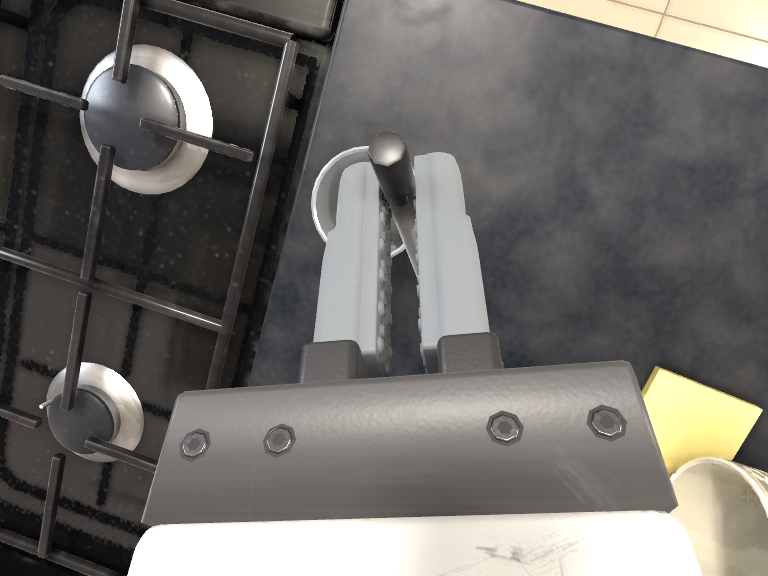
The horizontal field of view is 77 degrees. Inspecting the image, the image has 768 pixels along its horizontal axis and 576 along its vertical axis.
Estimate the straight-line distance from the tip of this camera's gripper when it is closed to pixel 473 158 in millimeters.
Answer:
216

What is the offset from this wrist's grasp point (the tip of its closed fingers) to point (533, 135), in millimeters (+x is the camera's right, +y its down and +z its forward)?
(93, -73, 192)

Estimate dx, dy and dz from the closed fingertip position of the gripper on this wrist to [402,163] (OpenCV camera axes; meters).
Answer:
(-0.001, 0.002, -0.028)

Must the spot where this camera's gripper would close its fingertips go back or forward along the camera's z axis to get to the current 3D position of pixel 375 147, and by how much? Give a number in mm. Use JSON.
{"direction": "back", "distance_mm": 28}

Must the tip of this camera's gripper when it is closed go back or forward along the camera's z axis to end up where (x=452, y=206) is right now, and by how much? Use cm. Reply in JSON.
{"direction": "back", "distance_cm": 2.1}

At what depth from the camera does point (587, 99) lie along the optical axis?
0.311 meters

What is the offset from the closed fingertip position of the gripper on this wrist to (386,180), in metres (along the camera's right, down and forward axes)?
(-0.004, 0.004, -0.022)

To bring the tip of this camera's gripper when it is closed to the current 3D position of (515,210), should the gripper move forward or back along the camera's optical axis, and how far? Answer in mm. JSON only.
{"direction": "forward", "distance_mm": 202}

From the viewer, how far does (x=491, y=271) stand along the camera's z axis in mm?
340

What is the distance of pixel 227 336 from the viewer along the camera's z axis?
371 mm

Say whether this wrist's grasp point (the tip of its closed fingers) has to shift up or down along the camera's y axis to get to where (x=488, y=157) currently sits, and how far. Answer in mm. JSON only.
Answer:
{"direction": "up", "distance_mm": 60}

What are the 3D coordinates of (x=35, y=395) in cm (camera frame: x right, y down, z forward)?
(-31.7, 9.8, 44.3)

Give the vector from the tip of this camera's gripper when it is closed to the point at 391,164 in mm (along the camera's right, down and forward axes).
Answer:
(-3, 3, -29)

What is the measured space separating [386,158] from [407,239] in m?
0.048

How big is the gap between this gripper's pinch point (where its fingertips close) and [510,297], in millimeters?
232

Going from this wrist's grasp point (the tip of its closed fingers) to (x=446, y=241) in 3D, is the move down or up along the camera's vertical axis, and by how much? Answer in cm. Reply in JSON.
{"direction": "down", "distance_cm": 1.8}

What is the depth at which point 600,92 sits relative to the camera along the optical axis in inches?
12.17

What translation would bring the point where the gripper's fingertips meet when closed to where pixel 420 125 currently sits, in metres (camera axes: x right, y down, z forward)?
(0.020, -0.082, 0.201)
